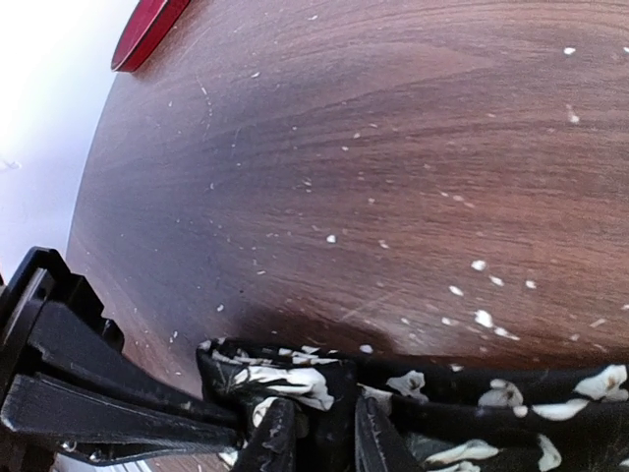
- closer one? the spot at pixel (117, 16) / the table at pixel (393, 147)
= table at pixel (393, 147)
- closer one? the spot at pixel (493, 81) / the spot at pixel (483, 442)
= spot at pixel (483, 442)
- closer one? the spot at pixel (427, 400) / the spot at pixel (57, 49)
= spot at pixel (427, 400)
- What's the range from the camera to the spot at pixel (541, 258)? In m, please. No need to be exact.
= 0.08
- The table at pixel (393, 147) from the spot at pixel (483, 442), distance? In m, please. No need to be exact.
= 0.10
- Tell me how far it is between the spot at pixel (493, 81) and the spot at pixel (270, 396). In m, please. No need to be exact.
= 0.12
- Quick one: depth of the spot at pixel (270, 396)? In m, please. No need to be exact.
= 0.09
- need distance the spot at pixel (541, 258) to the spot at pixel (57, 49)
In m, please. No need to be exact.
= 0.74
